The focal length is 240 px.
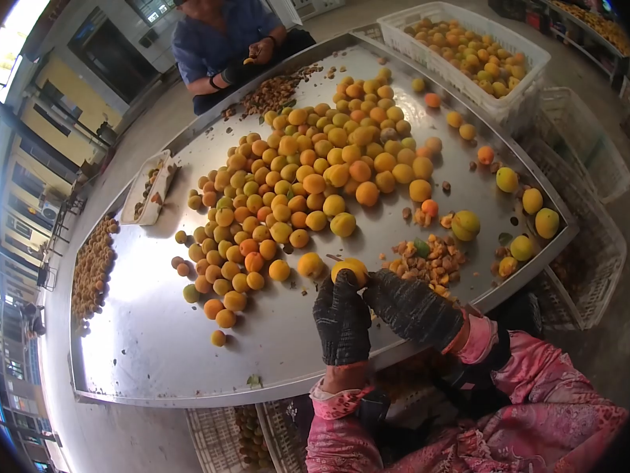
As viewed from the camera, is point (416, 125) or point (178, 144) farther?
point (178, 144)

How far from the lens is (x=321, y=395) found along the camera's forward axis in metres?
0.268

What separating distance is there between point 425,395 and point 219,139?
3.311 feet

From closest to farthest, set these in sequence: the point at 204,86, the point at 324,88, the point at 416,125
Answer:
the point at 416,125, the point at 324,88, the point at 204,86

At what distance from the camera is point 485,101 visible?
14.42 inches

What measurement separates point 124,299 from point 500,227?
3.877 ft

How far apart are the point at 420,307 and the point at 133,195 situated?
1069 millimetres

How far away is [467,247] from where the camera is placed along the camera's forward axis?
37.6 cm

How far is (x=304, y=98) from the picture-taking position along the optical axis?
689 mm

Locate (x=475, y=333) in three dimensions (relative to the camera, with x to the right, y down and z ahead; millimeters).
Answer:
(189, 117, 222)

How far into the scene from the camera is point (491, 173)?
0.393 meters

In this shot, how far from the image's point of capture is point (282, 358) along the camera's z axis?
427 mm

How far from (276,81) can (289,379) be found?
2.963 feet

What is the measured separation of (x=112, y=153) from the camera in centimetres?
264.5

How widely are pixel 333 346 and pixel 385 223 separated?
29.0cm

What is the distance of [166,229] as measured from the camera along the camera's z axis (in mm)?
738

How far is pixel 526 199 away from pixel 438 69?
384 mm

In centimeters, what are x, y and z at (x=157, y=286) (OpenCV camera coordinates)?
(-50.1, 16.5, 64.5)

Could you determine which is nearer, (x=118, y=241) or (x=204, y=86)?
(x=204, y=86)

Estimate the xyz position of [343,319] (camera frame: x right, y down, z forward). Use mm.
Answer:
(34, 96, 268)

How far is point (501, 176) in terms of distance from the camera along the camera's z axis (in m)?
0.355

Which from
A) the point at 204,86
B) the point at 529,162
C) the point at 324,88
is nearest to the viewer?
the point at 529,162
